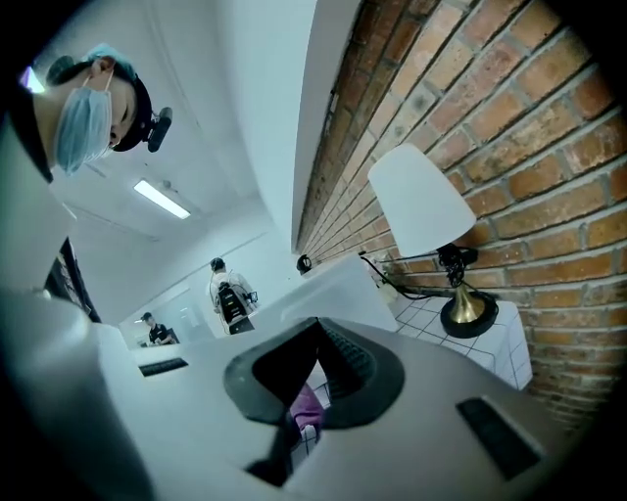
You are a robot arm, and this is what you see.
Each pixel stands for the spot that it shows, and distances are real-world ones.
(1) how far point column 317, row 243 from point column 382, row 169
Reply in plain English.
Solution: The distance from point column 317, row 243 to point column 382, row 169 is 120.5 cm.
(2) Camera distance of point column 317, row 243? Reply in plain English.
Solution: In this image, the depth of point column 317, row 243 is roughly 142.5 cm.
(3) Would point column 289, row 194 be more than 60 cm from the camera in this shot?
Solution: Yes.
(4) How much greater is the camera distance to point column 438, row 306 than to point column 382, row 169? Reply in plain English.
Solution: Point column 438, row 306 is more remote from the camera than point column 382, row 169 by 10.1 cm.
